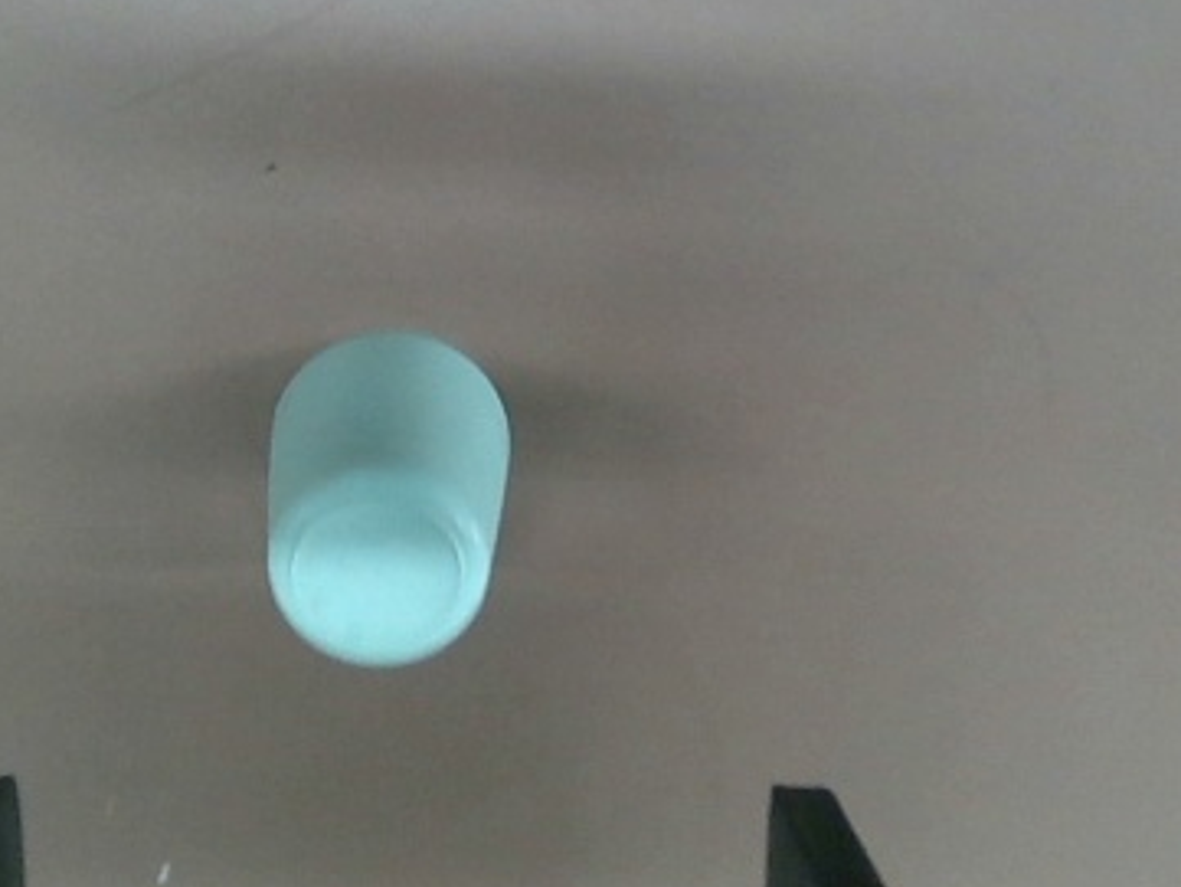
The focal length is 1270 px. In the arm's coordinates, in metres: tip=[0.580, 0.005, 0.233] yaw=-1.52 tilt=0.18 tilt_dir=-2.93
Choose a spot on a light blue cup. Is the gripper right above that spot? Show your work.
Light blue cup: pixel (394, 440)
Spot straight below the gripper: (425, 326)
Error right in the picture: about -0.009 m
Error up in the picture: about -0.012 m
Picture right, in the arm's axes = (cos(yaw), sin(yaw)) = (cos(-1.52), sin(-1.52)) = (0.051, -0.999)
Picture up, in the arm's axes = (-sin(yaw), cos(yaw)) = (0.999, 0.051)
Move = error right * picture right + error up * picture up = -0.009 * (0.051, -0.999) + (-0.012) * (0.999, 0.051) = (-0.012, 0.008) m
New position = tip + move = (0.580, 0.005) + (-0.012, 0.008) = (0.568, 0.013) m
Distance to move = sqrt((-0.012)^2 + 0.008^2) = 0.014 m
Lined up (within 0.02 m)? 0.014 < 0.02, so yes
